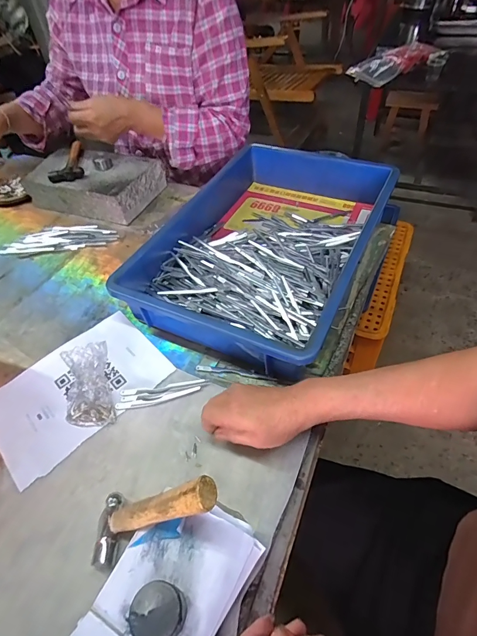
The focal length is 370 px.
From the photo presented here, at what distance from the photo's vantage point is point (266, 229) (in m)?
0.638

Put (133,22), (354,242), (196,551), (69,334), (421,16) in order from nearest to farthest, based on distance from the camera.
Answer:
(196,551) → (69,334) → (354,242) → (133,22) → (421,16)

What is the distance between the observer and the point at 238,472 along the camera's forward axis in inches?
14.98

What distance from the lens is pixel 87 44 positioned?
74.3 cm

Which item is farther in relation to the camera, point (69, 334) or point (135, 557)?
point (69, 334)

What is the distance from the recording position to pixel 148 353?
48.6 cm

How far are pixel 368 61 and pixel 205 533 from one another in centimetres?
133.1

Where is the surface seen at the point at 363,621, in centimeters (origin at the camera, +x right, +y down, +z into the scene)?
(12.6, 30.7, 36.0)

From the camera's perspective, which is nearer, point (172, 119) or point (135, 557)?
point (135, 557)

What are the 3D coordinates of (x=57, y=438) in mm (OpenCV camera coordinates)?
(-207, 139, 417)

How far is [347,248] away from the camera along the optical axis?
57.2cm

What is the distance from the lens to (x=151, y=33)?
678 millimetres

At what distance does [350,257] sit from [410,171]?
160.3 centimetres

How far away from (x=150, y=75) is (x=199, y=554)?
2.559 ft

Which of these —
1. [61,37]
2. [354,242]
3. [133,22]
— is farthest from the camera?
[61,37]

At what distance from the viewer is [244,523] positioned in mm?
310

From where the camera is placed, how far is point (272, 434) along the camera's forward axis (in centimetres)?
35.0

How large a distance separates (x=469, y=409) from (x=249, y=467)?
0.216 metres

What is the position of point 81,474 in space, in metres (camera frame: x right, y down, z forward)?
(-0.168, 0.168, 0.389)

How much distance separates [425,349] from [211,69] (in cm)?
91.9

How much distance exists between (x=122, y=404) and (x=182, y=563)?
7.80 inches

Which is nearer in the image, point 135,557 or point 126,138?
point 135,557

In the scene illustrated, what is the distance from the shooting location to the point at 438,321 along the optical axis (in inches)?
44.46
